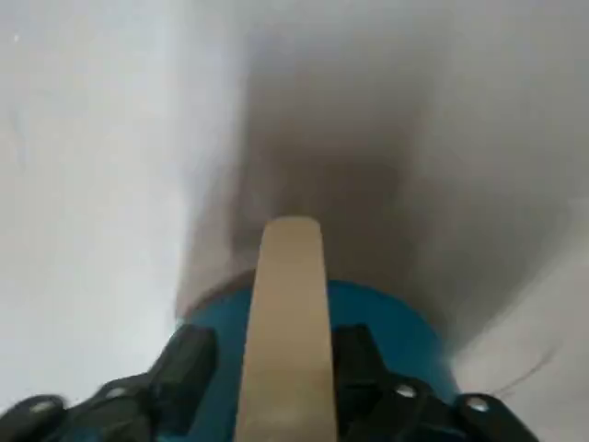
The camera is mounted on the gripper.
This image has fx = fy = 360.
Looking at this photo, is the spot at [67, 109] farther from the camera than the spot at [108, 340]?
no
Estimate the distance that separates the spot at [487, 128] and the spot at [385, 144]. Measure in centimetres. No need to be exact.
I get 5 cm.
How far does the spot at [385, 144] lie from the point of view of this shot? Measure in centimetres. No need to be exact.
It's 19 cm away.
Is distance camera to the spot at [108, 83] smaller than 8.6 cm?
no
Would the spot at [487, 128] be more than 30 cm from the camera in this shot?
no
